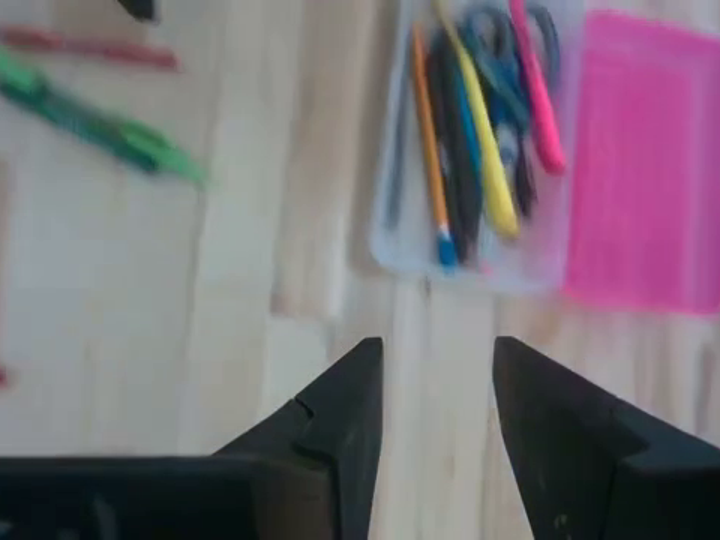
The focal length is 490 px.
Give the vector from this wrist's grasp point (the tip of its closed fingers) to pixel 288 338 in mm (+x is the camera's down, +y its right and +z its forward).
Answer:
(22, -61, 193)

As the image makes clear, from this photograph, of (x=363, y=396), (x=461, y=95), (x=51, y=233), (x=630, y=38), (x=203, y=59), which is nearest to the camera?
(x=363, y=396)

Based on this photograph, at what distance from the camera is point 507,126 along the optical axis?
0.330m

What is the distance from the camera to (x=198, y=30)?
0.300m

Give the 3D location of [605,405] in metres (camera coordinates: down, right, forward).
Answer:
(0.020, 0.037, 0.070)

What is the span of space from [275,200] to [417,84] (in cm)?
12.5

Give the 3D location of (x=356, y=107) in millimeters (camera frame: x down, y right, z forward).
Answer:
(-107, -2, 323)

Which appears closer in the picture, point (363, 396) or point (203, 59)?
point (363, 396)

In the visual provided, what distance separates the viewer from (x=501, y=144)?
328 mm

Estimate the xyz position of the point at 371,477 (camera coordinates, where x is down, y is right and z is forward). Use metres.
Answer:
(0.037, 0.002, 0.087)

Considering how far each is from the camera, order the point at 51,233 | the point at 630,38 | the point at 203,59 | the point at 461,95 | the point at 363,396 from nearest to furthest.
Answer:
1. the point at 363,396
2. the point at 51,233
3. the point at 203,59
4. the point at 461,95
5. the point at 630,38

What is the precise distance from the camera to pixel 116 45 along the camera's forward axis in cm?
28.5

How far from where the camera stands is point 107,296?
276 millimetres

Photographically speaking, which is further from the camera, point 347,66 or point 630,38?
point 630,38

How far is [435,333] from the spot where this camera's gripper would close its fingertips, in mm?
223

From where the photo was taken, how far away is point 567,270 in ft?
1.152

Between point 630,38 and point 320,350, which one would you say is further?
point 630,38

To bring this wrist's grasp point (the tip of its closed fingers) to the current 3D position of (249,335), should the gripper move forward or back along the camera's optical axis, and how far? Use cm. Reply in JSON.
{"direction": "forward", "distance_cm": 18.7}

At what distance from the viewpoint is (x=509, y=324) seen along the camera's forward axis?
1.124 ft

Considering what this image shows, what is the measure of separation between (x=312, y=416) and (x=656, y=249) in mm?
387

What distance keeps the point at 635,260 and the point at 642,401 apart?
0.371 feet

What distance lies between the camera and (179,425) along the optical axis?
281 millimetres

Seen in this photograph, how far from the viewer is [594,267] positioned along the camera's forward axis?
35.8 cm

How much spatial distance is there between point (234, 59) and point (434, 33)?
135mm

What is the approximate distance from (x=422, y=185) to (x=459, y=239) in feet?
0.147

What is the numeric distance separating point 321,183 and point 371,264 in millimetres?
61

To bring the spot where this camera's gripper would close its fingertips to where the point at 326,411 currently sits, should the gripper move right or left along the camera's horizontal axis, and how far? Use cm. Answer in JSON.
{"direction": "left", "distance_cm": 2.3}
